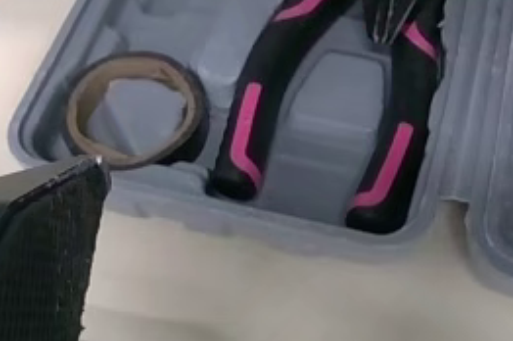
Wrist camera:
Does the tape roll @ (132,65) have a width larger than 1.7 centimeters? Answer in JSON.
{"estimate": true}
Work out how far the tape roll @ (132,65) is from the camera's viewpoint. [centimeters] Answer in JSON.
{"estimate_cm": 23.2}
